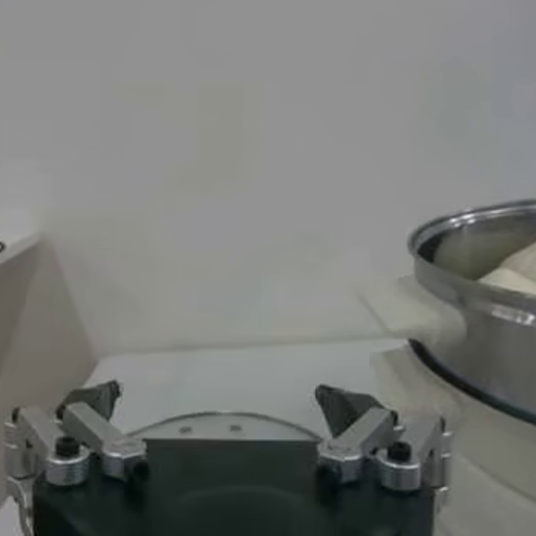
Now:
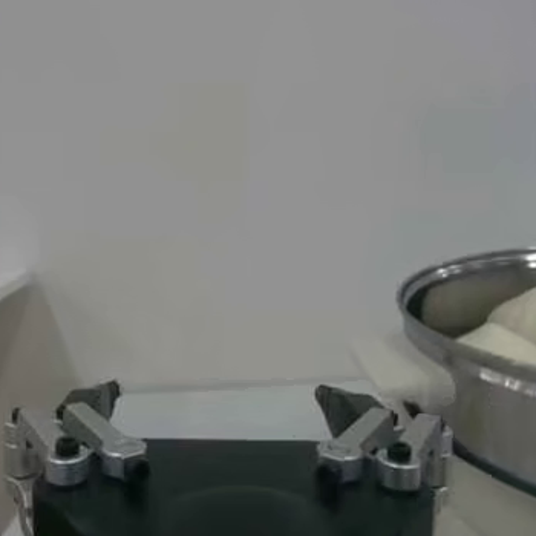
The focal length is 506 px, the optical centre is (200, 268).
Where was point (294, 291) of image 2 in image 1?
[304, 250]
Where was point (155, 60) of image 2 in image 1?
[163, 13]
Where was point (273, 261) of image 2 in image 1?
[282, 219]
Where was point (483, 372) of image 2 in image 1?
[494, 309]
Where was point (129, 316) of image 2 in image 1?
[139, 275]
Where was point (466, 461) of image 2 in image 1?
[473, 400]
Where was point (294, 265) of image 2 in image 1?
[304, 224]
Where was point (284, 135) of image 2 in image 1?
[294, 90]
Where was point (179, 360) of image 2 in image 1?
[189, 319]
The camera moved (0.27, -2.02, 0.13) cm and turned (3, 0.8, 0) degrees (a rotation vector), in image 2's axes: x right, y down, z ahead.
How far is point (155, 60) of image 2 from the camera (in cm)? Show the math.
Match in image 1: (163, 13)
Lens distortion: small
Without the rotation = (163, 13) rotated by (-3, -0.8, 0) degrees = (157, 45)
Shift in y = 45 − 60 = -15 px
Pixels from centre = 45 − 268 = -223 px
Depth = (focal length × move down − pixels from centre × move ahead) / shift = (506 × (-2.02) − (-223) × 0.13) / (-15) = (-1022.12 − (-28.99)) / (-15) = -993.13 / (-15) = 66.2 cm
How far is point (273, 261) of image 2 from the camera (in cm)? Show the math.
Match in image 1: (282, 219)
Lens distortion: small
Without the rotation = (282, 219) rotated by (-3, -0.8, 0) degrees = (274, 246)
Shift in y = 246 − 261 = -15 px
Pixels from centre = 246 − 268 = -22 px
Depth = (focal length × move down − pixels from centre × move ahead) / shift = (506 × (-2.02) − (-22) × 0.13) / (-15) = (-1022.12 − (-2.86)) / (-15) = -1019.26 / (-15) = 68.0 cm
